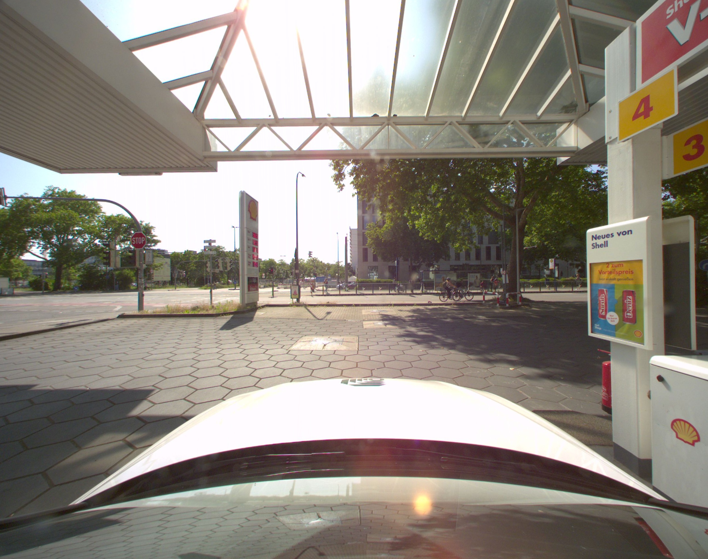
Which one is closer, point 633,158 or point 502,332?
point 633,158

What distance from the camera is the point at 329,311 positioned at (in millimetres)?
12714

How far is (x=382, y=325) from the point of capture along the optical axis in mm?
9133

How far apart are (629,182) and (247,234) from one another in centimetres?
1440

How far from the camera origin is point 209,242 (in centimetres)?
1715

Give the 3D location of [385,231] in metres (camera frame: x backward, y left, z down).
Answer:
(-47.72, -4.83, -8.35)

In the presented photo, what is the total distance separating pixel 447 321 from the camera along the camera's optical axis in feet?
32.0

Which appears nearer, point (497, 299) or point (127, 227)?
point (497, 299)

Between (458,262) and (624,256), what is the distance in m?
66.5

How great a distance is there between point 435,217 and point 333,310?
746cm

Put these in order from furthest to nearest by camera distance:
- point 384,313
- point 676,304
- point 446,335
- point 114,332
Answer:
point 384,313 > point 114,332 > point 446,335 > point 676,304

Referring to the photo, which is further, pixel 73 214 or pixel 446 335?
pixel 73 214

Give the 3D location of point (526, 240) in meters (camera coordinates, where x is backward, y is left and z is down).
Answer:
(-49.45, -31.22, -6.87)

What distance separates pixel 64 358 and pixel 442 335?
27.9 feet

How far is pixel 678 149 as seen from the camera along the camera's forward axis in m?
1.81

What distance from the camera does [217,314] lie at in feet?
35.9

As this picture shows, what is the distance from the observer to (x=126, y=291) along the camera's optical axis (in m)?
50.4

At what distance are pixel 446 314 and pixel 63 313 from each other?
72.8 feet

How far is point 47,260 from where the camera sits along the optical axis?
155 feet

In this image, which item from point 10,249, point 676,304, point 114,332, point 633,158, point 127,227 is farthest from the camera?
point 127,227

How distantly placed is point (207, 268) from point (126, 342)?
80.3 meters

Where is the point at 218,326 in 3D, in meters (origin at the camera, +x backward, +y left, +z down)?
(-8.65, 4.59, 1.58)

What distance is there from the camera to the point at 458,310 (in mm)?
12490
